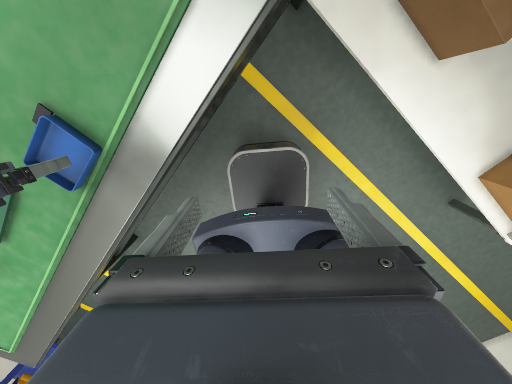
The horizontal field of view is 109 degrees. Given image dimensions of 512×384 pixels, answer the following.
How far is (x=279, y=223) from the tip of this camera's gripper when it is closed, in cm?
34.0

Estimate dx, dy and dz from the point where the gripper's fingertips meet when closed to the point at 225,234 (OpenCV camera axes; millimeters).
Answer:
(-90, 108, 348)

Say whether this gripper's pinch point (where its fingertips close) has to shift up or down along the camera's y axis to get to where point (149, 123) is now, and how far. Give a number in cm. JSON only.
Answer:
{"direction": "up", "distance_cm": 16.0}

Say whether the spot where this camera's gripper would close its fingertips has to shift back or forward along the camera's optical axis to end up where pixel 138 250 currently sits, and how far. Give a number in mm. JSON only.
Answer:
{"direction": "back", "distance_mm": 61}

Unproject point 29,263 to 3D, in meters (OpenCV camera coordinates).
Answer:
(-0.725, 0.229, 0.593)

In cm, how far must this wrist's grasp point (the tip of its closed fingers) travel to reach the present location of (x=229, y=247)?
35.0

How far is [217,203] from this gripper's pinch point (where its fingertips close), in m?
1.337

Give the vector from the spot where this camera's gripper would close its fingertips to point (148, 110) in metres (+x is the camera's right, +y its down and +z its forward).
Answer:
(-0.236, -0.184, 0.234)

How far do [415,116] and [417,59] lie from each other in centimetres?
21.8

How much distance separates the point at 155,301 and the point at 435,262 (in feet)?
7.684

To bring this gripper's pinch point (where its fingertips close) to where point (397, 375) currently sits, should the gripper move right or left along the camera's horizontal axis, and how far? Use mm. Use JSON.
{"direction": "right", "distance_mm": 24}

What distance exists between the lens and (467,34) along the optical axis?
0.578m

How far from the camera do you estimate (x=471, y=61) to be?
2.381 feet

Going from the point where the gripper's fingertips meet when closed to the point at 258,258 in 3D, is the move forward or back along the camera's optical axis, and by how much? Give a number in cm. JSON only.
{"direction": "back", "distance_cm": 9.1}

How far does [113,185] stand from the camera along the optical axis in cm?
47.6

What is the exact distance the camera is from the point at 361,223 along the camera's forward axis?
0.107 metres

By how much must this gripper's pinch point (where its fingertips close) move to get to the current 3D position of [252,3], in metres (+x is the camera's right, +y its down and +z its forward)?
(-0.011, -0.334, 0.156)

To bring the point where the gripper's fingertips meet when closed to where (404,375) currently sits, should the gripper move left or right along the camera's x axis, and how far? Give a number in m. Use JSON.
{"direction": "right", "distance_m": 0.025}

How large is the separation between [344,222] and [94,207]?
0.630 m

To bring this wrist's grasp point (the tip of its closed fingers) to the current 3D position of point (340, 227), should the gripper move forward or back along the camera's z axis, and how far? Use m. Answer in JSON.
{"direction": "back", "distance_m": 0.034}
